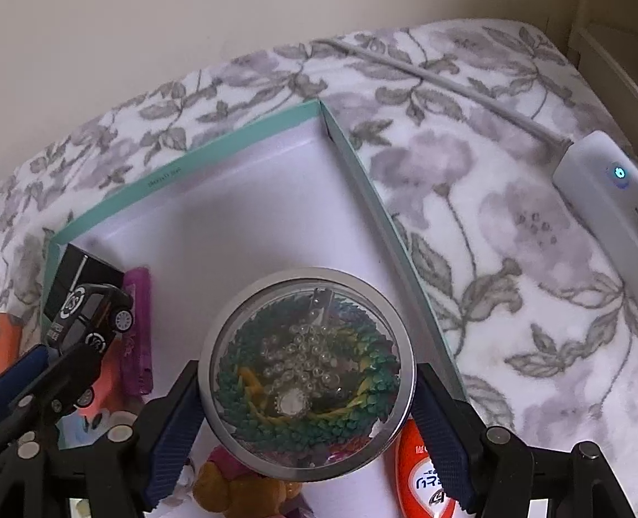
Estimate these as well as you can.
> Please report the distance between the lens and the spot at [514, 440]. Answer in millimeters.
Around 66mm.
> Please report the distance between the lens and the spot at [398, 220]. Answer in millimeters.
Around 186mm.
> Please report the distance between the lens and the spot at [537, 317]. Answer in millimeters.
Around 148mm.
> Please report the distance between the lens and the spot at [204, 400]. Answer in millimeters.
Around 98mm.
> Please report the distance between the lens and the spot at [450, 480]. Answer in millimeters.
Around 69mm.
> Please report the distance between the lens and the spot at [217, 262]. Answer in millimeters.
Around 194mm.
